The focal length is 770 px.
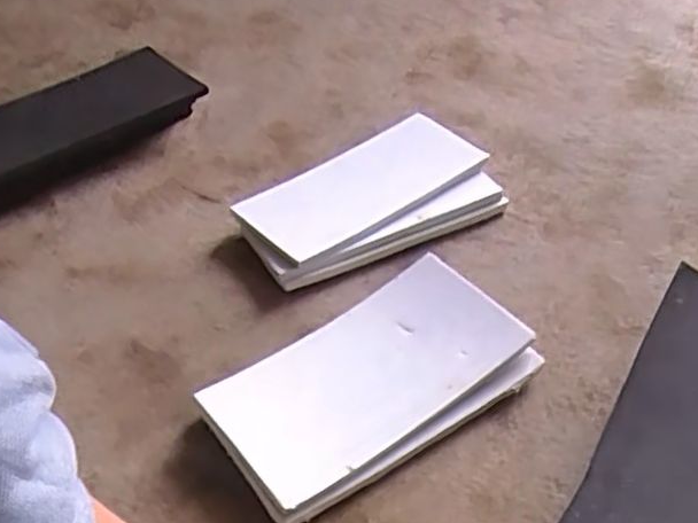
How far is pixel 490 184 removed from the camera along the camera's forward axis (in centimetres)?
89.2

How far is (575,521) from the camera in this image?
54.2 centimetres

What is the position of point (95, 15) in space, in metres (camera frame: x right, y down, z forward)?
(-0.391, -0.380, 1.209)

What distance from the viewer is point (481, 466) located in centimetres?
64.6

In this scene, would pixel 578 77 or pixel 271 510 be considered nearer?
pixel 271 510

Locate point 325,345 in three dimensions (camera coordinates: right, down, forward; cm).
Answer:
(-2.2, 7.8, 70.9)

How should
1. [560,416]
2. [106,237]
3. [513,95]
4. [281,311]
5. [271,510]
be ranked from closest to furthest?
[271,510]
[560,416]
[281,311]
[106,237]
[513,95]

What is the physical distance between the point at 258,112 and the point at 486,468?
57.6 cm

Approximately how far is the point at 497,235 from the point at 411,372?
0.247m

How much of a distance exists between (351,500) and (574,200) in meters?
0.464

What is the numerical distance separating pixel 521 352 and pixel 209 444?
0.292 metres

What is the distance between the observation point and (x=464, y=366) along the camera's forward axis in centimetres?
68.9

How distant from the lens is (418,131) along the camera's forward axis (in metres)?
0.947

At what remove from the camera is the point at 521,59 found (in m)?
1.130

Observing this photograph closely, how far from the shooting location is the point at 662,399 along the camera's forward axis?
0.605 metres

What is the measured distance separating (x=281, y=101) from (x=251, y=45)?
17.3 cm

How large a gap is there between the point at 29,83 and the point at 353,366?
70.3 cm

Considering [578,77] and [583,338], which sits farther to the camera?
[578,77]

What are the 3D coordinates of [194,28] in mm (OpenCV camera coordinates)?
(-238, -359, 1202)

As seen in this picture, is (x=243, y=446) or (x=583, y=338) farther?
(x=583, y=338)

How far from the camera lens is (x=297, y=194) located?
861mm

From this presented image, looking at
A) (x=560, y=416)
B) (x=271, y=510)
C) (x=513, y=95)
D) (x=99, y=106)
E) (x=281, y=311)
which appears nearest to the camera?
(x=271, y=510)

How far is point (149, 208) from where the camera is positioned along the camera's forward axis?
0.886 m
